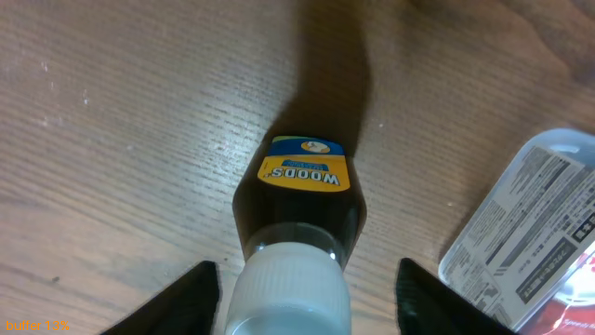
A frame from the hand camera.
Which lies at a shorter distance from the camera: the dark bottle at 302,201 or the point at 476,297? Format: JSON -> {"value": "dark bottle at 302,201"}
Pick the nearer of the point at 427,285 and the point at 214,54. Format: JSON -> {"value": "point at 427,285"}
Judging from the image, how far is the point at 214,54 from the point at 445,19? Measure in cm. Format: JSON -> {"value_cm": 11.1}
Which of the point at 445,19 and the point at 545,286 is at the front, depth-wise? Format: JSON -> {"value": "point at 545,286"}
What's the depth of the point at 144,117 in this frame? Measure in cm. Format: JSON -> {"value_cm": 16.4}
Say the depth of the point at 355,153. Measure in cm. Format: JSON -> {"value_cm": 16.7}
